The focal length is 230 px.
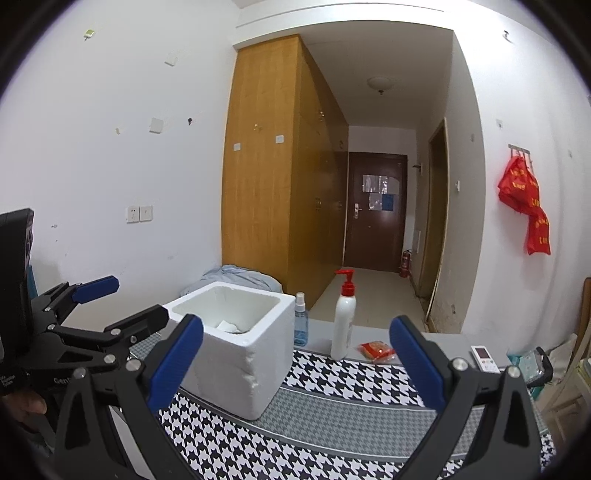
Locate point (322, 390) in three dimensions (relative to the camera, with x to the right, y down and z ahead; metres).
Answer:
(0.049, 0.257, 0.362)

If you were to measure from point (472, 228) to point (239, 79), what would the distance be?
2127mm

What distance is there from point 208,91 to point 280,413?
74.24 inches

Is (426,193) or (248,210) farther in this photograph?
(426,193)

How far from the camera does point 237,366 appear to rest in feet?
0.84

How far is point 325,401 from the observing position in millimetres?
331

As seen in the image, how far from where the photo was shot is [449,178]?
5.396ft

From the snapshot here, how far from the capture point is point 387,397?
1.070 feet

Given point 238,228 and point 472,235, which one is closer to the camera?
point 472,235

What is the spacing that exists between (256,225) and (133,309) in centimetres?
103.8

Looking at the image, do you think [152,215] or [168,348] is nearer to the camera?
[168,348]

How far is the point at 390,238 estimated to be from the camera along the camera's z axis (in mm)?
3662

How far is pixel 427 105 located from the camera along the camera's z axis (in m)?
2.12

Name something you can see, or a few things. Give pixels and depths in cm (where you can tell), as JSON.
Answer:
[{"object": "white remote", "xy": [485, 358]}, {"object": "small blue spray bottle", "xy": [301, 325], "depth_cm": 50.5}, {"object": "red packet", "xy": [376, 350], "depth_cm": 44.6}, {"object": "white pump bottle", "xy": [344, 329], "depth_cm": 43.4}]

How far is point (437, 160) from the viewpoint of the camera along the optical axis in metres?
2.19

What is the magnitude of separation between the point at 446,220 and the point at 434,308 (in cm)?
84.4

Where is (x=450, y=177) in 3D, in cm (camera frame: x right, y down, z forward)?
(139.5, -66.8, 161.8)

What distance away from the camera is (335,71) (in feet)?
6.02
